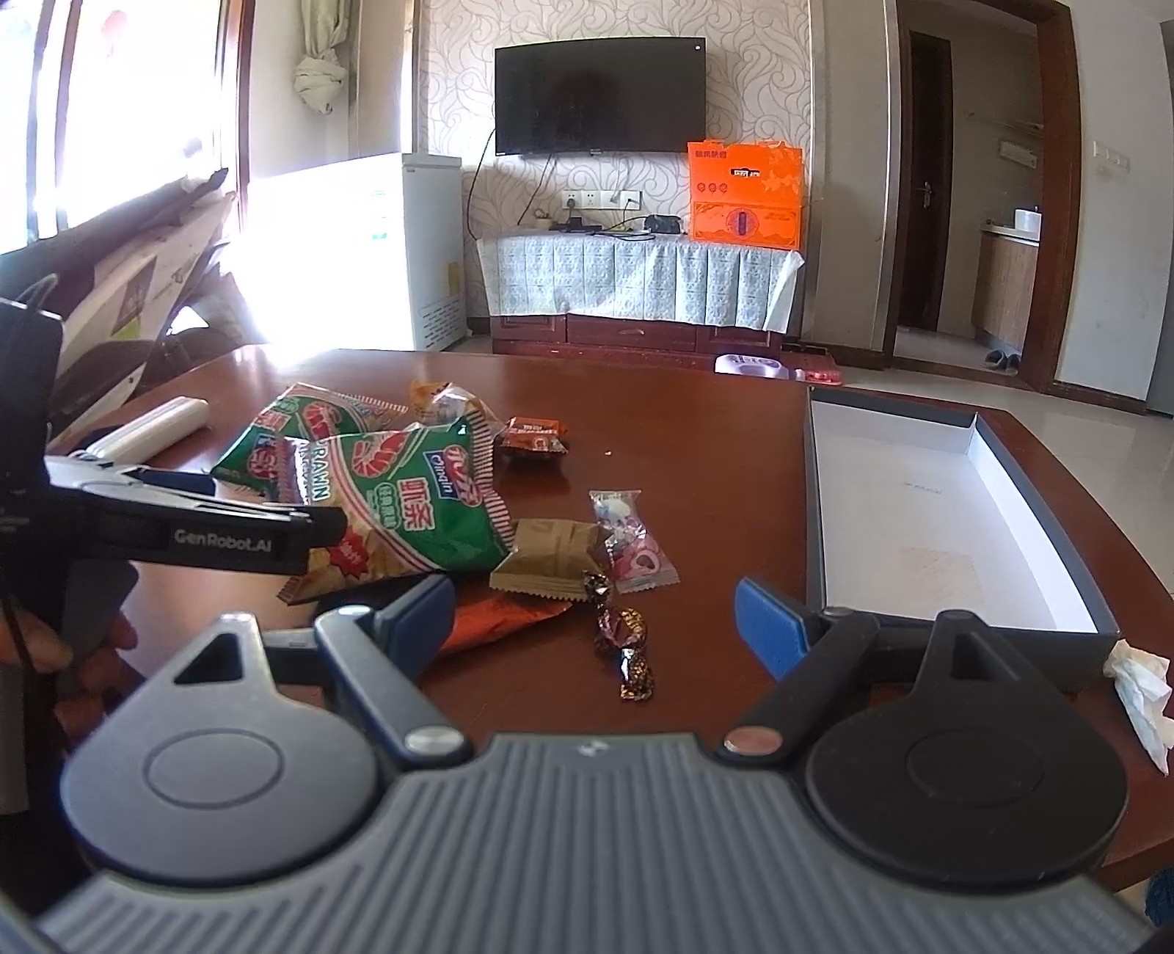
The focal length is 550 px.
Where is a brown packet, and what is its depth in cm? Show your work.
Location: (551, 558)
Opposite edges: (511, 552), (604, 566)
Span in pixels = sqrt((604 - 511)**2 + (566 - 552)**2) = 94 px
Actual span ~ 5.1 cm
Depth = focal length * actual span / span in pixels = 550 * 5.1 / 94 = 29.8 cm
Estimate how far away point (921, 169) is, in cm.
277.0
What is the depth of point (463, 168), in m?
2.324
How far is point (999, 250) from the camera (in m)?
2.620
